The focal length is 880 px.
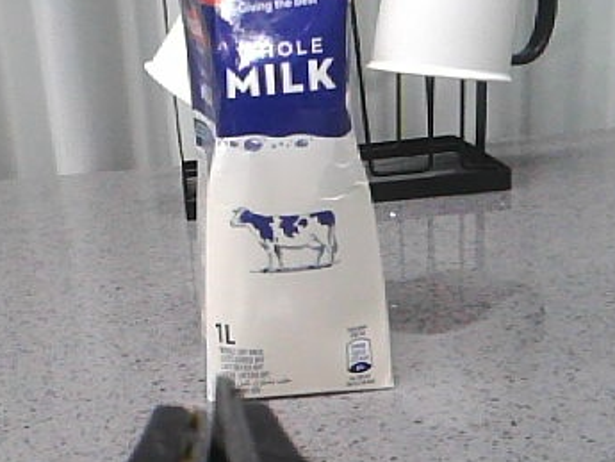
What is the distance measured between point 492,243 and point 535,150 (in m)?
0.25

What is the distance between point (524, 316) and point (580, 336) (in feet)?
0.10

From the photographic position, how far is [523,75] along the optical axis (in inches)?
31.34

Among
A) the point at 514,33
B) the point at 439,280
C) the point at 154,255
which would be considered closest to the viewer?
the point at 439,280

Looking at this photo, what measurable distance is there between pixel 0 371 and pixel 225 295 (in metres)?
0.13

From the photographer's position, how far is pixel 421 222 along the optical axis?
579 millimetres

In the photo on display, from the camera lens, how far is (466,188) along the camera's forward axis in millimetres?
640

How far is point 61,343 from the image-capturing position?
16.39 inches

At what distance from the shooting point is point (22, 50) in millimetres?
749

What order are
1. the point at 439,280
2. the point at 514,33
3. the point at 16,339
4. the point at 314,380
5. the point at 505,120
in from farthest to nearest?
1. the point at 505,120
2. the point at 514,33
3. the point at 439,280
4. the point at 16,339
5. the point at 314,380

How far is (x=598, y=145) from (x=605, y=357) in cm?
41.9

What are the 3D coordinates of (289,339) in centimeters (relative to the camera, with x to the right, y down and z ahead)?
(-0.7, 4.2, 34.1)

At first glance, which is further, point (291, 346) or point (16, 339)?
point (16, 339)

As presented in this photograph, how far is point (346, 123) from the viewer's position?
309 millimetres

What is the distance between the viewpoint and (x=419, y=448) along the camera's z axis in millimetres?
317

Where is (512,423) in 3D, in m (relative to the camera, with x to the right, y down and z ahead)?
(0.075, 0.071, 0.333)

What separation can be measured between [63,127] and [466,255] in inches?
15.92

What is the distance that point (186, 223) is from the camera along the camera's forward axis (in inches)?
23.62

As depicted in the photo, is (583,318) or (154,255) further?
(154,255)

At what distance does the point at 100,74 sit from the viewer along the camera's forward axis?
75.8 centimetres

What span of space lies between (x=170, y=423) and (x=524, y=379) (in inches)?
11.17

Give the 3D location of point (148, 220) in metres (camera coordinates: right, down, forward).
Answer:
(-0.112, -0.008, 0.615)
